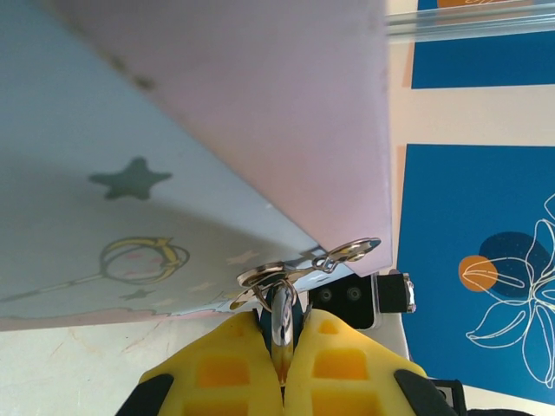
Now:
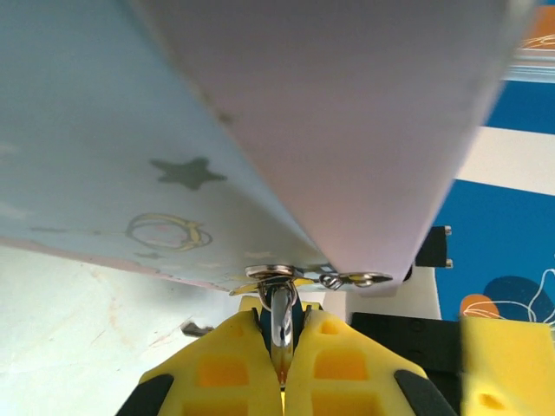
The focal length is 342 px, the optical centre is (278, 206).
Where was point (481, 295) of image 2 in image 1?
[477, 255]
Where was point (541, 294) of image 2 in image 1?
[535, 245]
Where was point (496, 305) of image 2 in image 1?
[493, 263]
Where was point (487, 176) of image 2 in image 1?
[467, 137]
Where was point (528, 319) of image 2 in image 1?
[527, 272]
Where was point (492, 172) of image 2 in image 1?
[471, 133]
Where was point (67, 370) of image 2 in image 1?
[24, 387]
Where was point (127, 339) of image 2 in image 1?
[94, 347]
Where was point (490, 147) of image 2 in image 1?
[465, 108]
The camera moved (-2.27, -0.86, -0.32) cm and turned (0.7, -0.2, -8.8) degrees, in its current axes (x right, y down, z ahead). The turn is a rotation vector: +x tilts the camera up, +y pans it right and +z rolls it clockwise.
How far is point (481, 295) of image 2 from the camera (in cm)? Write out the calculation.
Match in image 1: (477, 255)
Lens distortion: small
With the camera's turn undone = (477, 255) rotated by (-0.7, 0.2, 8.8) degrees = (469, 289)
Shift in x = 469 - 481 = -12 px
Pixels from centre = 469 - 278 = 191 px
Depth = (focal length * move right - pixels from centre * move ahead) / shift = (342 * (-2.27) - 191 * (-0.32)) / (-12) = (-776.34 - (-61.12)) / (-12) = -715.22 / (-12) = 59.6 cm
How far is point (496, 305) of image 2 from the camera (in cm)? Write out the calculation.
Match in image 1: (493, 263)
Lens distortion: small
With the camera's turn undone = (493, 263) rotated by (-0.7, 0.2, 8.8) degrees = (484, 300)
Shift in x = 484 - 496 = -12 px
Pixels from centre = 484 - 278 = 206 px
Depth = (focal length * move right - pixels from centre * move ahead) / shift = (342 * (-2.27) - 206 * (-0.32)) / (-12) = (-776.34 - (-65.92)) / (-12) = -710.42 / (-12) = 59.2 cm
